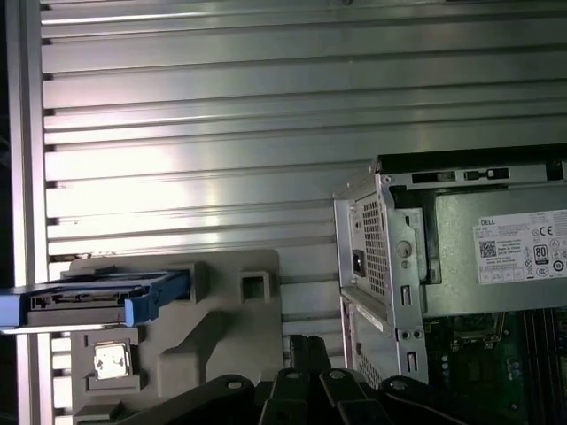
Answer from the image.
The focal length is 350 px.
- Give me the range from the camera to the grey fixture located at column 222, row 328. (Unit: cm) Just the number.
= 36.3
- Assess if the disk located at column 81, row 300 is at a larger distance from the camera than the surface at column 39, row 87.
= no
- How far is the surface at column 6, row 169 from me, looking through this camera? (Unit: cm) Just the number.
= 38.1
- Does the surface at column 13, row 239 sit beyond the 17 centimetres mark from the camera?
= yes
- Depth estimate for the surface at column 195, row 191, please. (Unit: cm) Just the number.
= 37.6
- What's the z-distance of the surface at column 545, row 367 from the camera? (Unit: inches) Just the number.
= 13.9
